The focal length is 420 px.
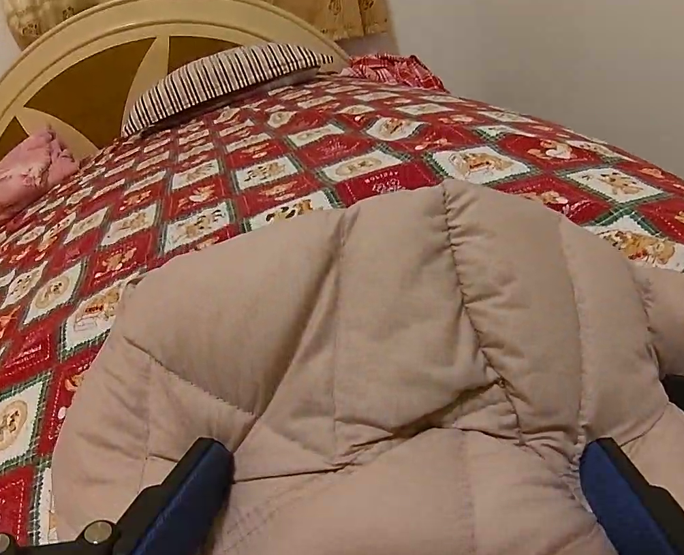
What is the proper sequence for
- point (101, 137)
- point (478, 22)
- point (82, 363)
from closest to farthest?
point (82, 363) < point (101, 137) < point (478, 22)

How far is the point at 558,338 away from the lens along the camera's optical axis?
0.413 feet

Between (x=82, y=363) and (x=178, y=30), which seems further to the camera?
(x=178, y=30)

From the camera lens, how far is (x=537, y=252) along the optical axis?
0.457 ft

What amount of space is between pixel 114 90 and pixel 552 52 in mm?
1585

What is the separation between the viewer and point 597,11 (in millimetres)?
965

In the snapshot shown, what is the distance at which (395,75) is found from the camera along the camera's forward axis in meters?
1.327

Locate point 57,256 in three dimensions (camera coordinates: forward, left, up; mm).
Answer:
(520, 426, 43)

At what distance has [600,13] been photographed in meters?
0.961

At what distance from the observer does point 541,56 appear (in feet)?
4.269

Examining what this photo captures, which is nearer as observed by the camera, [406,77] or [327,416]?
[327,416]

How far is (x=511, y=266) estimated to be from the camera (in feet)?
0.444

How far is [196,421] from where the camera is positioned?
0.440 feet

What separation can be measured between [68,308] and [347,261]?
1.224 ft

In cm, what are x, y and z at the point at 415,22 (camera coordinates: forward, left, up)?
(152.4, -26.4, 108.7)

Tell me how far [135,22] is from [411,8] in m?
1.081

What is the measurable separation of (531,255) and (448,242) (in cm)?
3.1

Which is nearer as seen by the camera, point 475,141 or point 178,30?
point 475,141

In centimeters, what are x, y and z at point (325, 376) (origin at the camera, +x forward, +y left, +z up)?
(12.9, 0.5, -3.1)

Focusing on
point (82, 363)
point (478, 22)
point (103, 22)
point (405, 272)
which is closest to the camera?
point (405, 272)

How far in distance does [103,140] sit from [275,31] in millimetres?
735

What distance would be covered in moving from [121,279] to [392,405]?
36.5 cm

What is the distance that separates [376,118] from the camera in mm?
655
